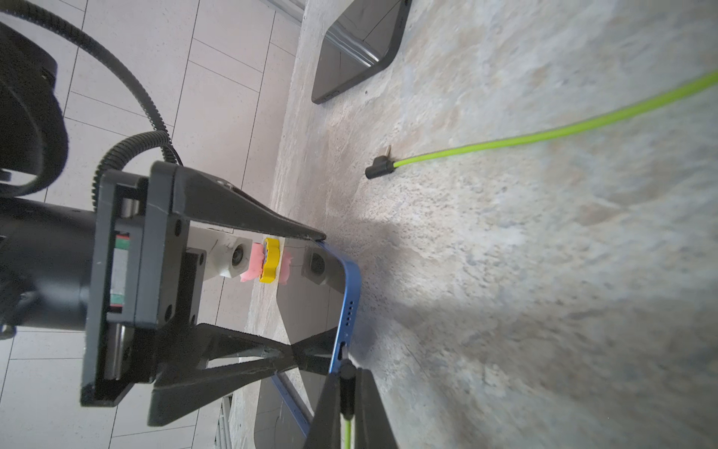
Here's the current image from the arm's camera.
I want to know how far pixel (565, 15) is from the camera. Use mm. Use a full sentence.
The distance from the camera to pixel (565, 15) is 84 millimeters.

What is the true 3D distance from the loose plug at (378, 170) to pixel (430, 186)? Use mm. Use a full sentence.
As the crow flies, the loose plug at (378, 170) to pixel (430, 186) is 37 millimeters.

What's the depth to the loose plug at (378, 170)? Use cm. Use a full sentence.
The loose plug at (378, 170) is at a depth of 14.9 centimeters.

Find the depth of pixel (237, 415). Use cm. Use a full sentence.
The distance from the camera to pixel (237, 415) is 38.3 centimeters.

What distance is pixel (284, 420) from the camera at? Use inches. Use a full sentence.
From where the picture was taken, pixel (284, 420) is about 8.1 inches away.

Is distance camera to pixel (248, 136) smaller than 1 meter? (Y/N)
Y

